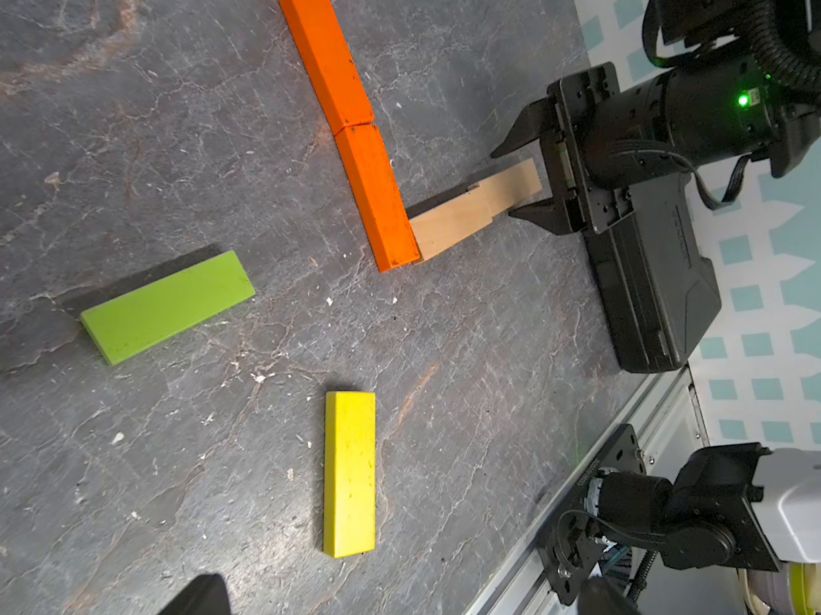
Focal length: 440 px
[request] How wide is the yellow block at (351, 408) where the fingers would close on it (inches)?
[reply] 1.2
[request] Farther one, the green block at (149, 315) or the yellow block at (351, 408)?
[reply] yellow block
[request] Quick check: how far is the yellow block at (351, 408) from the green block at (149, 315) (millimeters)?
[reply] 117
